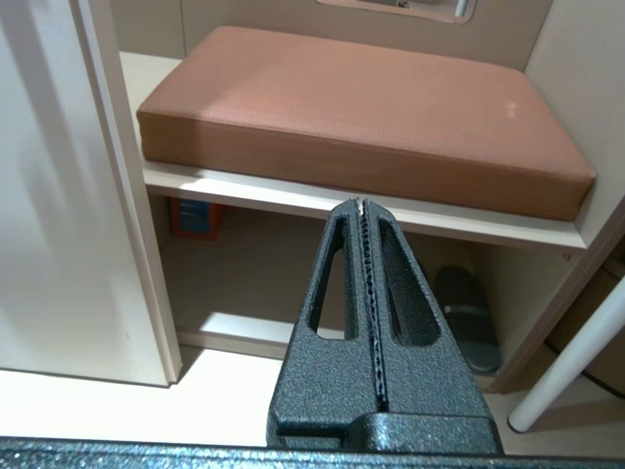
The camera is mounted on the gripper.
How much greater is the camera distance to pixel [577, 352] than to pixel [49, 179], in centimetres? Number only.
14.1
Please determine how far apart pixel [508, 196] and the bench cushion @ [355, 105] are. In centimetres, please. Number only.
27.7
Between pixel [464, 268] and pixel [525, 445], what's the distance, in centimetres? Number only.
39.7
I'm trying to figure out how much farther back pixel [508, 196] is than pixel [94, 185]. Any idea, in centimetres? Number only.
11.3
